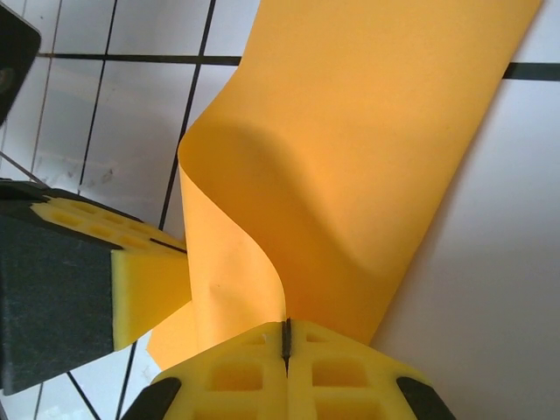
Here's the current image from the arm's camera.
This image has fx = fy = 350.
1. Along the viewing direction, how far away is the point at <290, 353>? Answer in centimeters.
7.2 centimeters
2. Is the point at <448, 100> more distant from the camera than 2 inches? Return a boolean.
True
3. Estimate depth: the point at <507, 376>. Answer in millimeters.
79 millimeters
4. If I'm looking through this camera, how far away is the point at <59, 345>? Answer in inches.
4.3 inches
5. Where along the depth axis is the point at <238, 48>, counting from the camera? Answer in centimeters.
14.1 centimeters
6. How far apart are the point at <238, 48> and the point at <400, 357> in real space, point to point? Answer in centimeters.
12.7 centimeters
